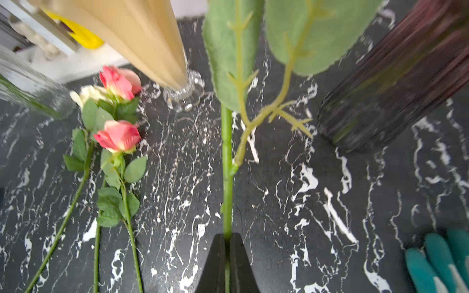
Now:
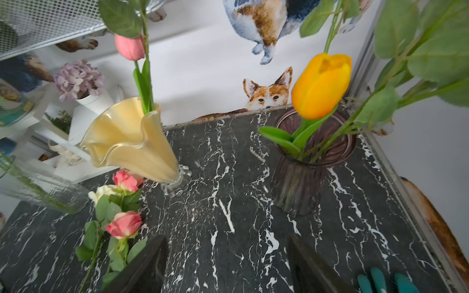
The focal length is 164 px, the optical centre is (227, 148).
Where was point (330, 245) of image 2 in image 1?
[391, 193]
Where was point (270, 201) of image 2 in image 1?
[314, 129]
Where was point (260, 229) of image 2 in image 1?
[294, 162]
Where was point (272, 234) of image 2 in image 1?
[310, 169]
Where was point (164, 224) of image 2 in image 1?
[167, 143]
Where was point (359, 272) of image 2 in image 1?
[426, 229]
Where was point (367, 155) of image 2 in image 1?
out of view
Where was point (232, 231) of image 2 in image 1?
[256, 161]
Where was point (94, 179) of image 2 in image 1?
[80, 81]
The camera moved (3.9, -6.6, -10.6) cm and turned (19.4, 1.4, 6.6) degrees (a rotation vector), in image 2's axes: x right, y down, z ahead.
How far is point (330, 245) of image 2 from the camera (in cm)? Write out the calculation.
Same point in image 1: (391, 193)
Lens distortion: small, but non-square pixels can throw off triangulation
Estimated depth ≈ 31.5 cm
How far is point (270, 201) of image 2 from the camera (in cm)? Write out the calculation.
Same point in image 1: (314, 129)
Lens distortion: small
With the camera's turn undone = (314, 129) rotated by (-19.4, -1.4, -6.6) degrees = (310, 175)
Parallax in x = 310 − 270 = 40 px
Pixels from centre = 310 − 227 = 83 px
Depth = (focal length × move right − pixels from centre × move ahead) ÷ parallax = (164 × 3.9 − 83 × (-10.6)) ÷ 40 = (639.6 − (-879.8)) ÷ 40 = 1519.4 ÷ 40 = 38.0 cm
